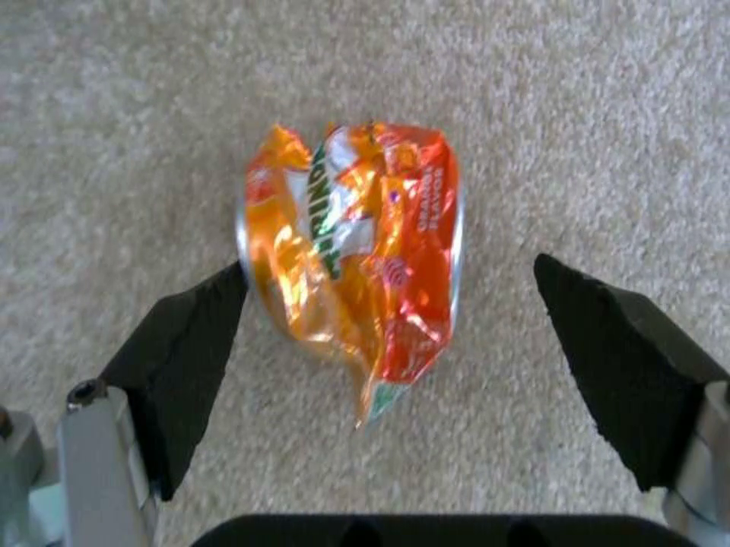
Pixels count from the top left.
which nearer pixel 606,106 or pixel 53,191: pixel 53,191
pixel 669,404 vs pixel 55,393 nearer camera: pixel 669,404
3D distance between pixel 53,191 and pixel 52,80 (centimeters): 3.8
pixel 52,80 observed depth (centimeters): 16.2
pixel 557,411 z-depth (centimeters): 18.6
